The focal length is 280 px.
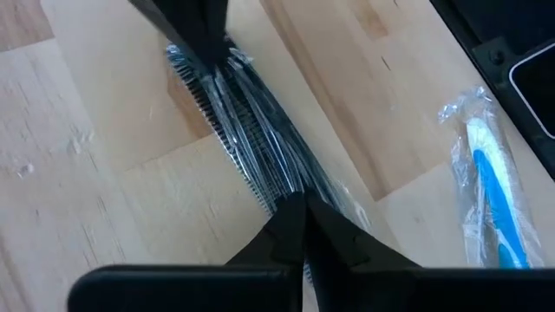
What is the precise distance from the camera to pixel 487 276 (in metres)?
0.03

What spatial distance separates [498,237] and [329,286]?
0.09 meters

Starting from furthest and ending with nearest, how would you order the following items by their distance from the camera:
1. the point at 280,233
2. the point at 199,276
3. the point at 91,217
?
1. the point at 91,217
2. the point at 280,233
3. the point at 199,276

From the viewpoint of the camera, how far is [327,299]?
75 millimetres

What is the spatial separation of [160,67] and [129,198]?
0.05 m

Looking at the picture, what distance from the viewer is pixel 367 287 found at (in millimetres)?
49

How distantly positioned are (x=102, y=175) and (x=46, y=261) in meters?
0.03

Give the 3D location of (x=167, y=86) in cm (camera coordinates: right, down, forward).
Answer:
(-4.1, -2.7, 10.3)

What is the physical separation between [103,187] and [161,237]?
0.03 metres

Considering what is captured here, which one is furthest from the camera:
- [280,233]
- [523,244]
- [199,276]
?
[523,244]

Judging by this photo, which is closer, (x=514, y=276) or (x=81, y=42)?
(x=514, y=276)

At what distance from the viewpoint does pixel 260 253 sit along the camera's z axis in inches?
2.39

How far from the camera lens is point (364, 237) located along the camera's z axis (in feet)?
0.22

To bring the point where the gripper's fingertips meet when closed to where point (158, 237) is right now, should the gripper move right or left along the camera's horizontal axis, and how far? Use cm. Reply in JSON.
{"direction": "left", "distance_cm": 5.1}

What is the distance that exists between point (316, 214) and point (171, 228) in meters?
0.05

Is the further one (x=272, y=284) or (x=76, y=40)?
(x=76, y=40)

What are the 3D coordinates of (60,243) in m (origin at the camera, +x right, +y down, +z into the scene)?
(-0.070, 0.027, 0.088)

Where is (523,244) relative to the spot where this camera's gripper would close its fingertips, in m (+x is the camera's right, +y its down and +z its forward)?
(0.090, 0.016, 0.004)

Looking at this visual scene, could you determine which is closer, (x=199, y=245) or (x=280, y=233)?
(x=280, y=233)

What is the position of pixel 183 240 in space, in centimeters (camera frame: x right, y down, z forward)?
(-3.3, 2.8, 9.5)

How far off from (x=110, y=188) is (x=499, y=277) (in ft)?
0.34

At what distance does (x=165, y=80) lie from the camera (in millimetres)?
103

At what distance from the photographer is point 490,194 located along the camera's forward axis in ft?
0.38

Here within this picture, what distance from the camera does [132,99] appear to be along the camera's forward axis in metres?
0.10

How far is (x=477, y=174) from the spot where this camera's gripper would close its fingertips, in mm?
76

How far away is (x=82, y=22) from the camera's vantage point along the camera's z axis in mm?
103
